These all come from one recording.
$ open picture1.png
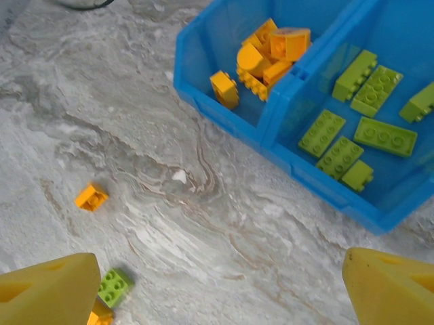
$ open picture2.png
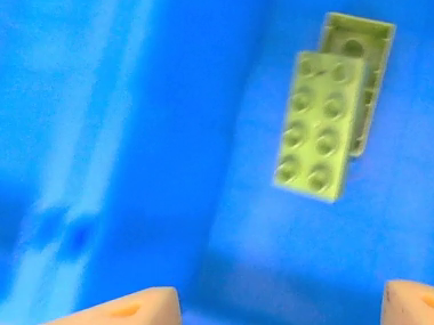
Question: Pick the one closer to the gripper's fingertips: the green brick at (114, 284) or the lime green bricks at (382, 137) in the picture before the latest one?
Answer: the green brick

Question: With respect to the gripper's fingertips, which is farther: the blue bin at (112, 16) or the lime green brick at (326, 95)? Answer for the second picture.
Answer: the lime green brick

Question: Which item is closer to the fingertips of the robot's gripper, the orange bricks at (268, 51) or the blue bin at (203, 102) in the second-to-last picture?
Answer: the blue bin

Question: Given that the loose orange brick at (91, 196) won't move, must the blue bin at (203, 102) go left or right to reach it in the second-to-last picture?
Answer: left

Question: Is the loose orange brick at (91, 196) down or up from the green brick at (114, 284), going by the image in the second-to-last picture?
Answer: up

